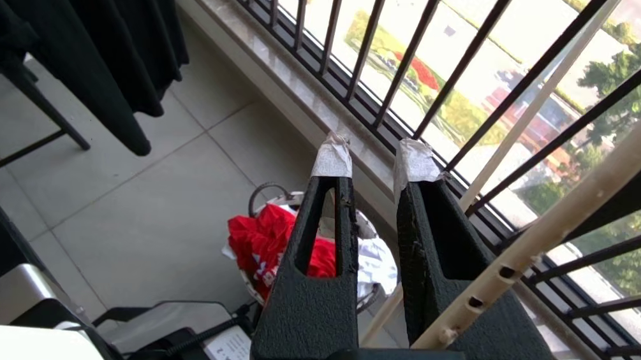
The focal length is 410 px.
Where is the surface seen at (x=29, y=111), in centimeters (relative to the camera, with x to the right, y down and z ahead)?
(-104.9, -24.8, 152.3)

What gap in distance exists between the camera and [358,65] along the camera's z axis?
1.145m

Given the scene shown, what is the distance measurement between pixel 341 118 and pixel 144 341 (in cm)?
82.3

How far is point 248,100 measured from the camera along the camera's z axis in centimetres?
164.1

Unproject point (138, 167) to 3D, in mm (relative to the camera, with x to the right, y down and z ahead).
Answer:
(-642, -43, 1486)

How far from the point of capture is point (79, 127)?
60.02 inches

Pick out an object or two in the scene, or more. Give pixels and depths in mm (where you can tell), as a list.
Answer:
- red garment (259, 236): 1018 mm
- off-white hanger (597, 185)

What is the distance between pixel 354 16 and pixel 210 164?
75.7 centimetres

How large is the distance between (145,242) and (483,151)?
1078mm

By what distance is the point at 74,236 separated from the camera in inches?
53.82

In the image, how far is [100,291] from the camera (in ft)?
4.287

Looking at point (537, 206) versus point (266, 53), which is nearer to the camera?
point (537, 206)

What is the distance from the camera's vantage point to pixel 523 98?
0.818 meters

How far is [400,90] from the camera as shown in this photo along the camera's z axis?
3.695 ft

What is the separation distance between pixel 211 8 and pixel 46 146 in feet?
2.476

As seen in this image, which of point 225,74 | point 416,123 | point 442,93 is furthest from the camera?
point 225,74

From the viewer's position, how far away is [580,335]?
1071 mm

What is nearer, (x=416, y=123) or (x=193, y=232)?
(x=416, y=123)
